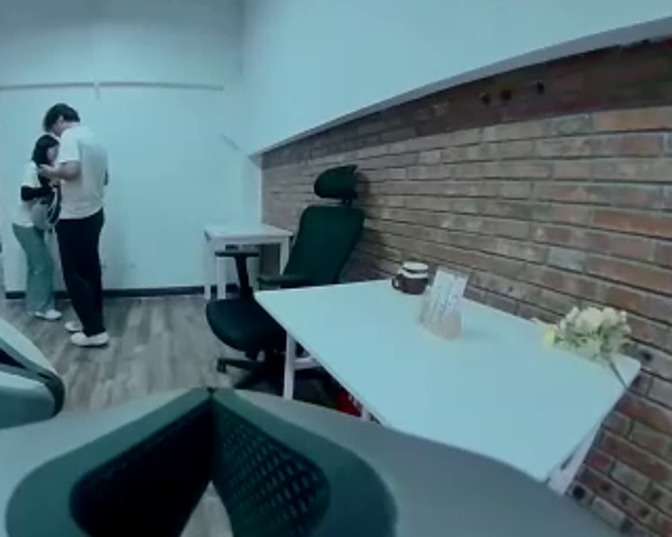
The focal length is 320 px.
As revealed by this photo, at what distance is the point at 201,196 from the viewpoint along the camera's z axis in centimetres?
288.8

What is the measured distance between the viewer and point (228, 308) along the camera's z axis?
156.5 centimetres

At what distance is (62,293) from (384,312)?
2.874 metres

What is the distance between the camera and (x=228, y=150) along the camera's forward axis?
9.637ft

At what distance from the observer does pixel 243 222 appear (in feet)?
10.000

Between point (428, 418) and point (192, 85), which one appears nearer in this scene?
point (428, 418)

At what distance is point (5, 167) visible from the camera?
1.759m

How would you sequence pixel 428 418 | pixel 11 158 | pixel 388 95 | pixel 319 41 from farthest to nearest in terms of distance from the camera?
pixel 11 158 > pixel 319 41 > pixel 388 95 > pixel 428 418

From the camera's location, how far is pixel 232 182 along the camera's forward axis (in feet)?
9.942

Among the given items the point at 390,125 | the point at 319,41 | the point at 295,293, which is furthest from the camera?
the point at 319,41

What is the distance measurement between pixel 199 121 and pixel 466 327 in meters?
2.946

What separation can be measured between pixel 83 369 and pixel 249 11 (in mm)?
3436

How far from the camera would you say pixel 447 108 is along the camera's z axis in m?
1.163

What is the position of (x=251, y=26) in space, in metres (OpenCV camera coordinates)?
(-0.648, -2.324, 2.504)

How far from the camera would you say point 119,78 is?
2.178 meters

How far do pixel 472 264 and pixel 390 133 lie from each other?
69.3 cm

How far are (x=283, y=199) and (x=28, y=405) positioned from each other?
103.66 inches

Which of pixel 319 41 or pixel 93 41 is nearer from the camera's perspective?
pixel 319 41

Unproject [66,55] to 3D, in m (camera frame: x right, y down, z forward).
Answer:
(-2.331, -2.009, 1.830)

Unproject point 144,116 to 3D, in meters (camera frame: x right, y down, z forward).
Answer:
(-1.723, -1.452, 2.408)

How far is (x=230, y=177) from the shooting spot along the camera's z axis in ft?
9.875

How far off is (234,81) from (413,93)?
2421 millimetres

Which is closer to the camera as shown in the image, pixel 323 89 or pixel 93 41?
pixel 323 89
